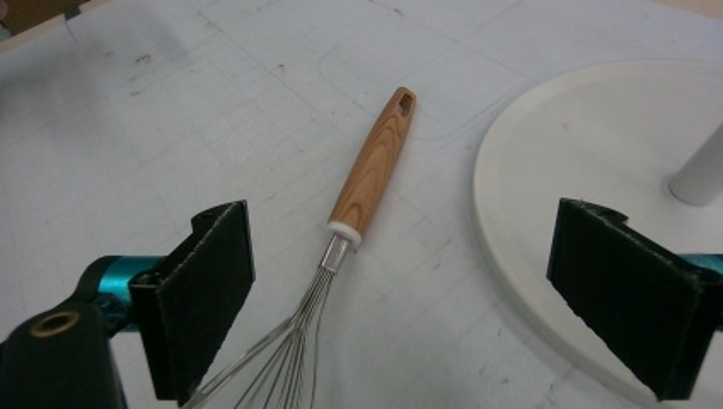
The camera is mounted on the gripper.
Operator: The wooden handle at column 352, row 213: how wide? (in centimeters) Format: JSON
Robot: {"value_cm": 2.2}
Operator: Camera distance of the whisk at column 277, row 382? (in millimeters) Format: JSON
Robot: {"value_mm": 171}
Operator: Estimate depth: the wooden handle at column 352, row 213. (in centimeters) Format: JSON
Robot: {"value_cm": 19.4}
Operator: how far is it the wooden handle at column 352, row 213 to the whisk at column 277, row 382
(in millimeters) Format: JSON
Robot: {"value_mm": 88}
